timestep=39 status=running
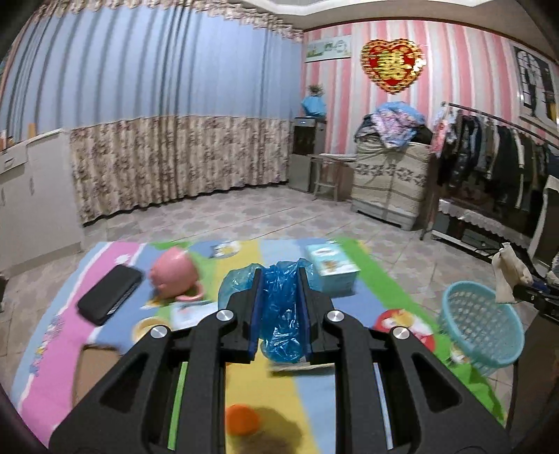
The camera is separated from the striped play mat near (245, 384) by 8 inches.
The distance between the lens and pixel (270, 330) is 4 inches.
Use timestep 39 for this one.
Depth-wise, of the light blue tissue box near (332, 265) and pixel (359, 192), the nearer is the light blue tissue box near (332, 265).
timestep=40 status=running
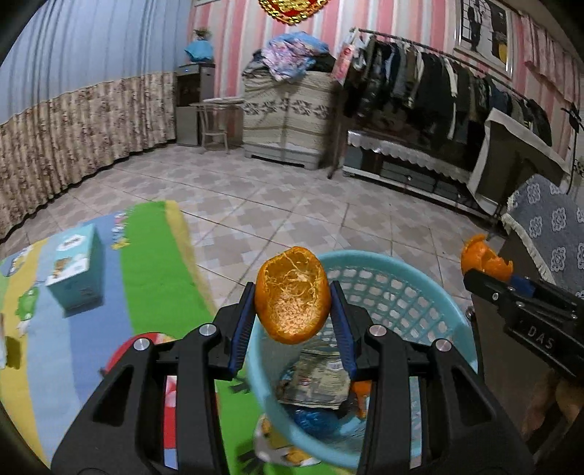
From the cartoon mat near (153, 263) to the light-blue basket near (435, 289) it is 14 inches.
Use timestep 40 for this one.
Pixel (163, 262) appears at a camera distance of 10 inches.
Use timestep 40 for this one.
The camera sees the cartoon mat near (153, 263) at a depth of 10 inches.
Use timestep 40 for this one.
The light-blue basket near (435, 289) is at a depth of 9 inches.
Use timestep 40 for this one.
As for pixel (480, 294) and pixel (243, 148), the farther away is pixel (243, 148).
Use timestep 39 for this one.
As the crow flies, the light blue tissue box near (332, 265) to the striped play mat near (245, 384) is 10 inches.
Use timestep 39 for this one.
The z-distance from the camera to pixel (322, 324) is 3 inches.
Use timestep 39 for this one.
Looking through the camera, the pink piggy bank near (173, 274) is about 12 inches away.
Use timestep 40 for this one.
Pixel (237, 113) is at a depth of 84 inches.
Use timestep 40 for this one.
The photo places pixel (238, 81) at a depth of 82 inches.
